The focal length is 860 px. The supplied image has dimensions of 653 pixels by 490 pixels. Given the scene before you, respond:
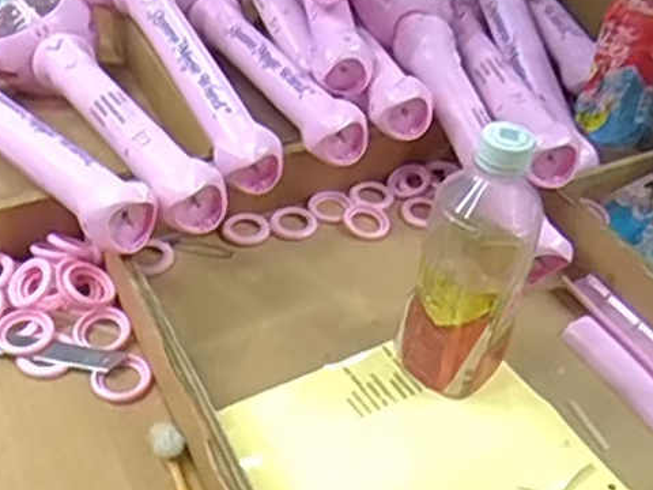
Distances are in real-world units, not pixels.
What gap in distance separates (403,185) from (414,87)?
100 mm

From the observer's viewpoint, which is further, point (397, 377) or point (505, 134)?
point (397, 377)

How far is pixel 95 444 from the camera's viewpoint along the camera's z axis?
519 mm

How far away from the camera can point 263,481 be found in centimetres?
50.0

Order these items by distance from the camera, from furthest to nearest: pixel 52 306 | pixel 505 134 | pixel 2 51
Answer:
1. pixel 2 51
2. pixel 52 306
3. pixel 505 134

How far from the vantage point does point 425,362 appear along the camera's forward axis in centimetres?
55.9

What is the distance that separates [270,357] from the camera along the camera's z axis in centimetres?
58.5

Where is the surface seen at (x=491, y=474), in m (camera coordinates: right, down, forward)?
(0.102, 0.141, 0.524)

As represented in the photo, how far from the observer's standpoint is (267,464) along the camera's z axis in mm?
508

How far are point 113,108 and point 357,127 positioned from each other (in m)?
0.184

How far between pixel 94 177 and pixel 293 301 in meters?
0.163

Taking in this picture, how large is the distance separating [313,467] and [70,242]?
23.9 cm

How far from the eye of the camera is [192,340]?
0.593m

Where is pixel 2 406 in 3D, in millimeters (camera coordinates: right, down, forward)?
(-202, 100, 532)

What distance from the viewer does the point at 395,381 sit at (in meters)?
0.569

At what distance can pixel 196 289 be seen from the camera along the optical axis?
0.621 metres

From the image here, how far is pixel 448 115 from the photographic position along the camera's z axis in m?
0.701

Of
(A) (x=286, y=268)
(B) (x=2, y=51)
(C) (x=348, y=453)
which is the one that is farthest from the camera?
(B) (x=2, y=51)

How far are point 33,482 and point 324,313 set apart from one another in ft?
0.732

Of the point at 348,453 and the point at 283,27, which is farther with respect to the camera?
the point at 283,27

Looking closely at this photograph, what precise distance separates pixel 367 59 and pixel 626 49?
203 mm

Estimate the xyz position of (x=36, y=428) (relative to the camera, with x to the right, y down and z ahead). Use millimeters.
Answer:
(-178, 112, 523)

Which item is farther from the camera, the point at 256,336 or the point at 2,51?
the point at 2,51
